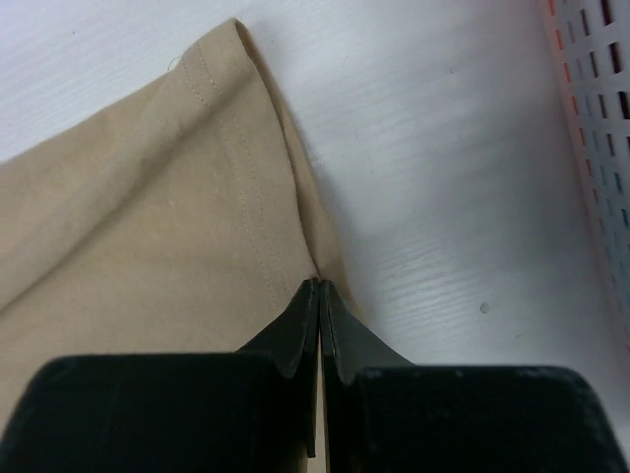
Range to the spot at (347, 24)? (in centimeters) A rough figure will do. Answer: 14 cm from the camera.
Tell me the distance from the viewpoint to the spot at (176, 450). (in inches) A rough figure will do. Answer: 1 in, roughly.
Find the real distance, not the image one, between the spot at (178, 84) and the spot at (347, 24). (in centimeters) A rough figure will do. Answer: The distance is about 7 cm.
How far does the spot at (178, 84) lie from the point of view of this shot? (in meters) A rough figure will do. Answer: Estimated at 0.14 m.
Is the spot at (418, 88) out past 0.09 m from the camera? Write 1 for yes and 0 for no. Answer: 1
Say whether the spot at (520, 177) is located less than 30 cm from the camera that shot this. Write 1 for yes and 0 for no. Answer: 1
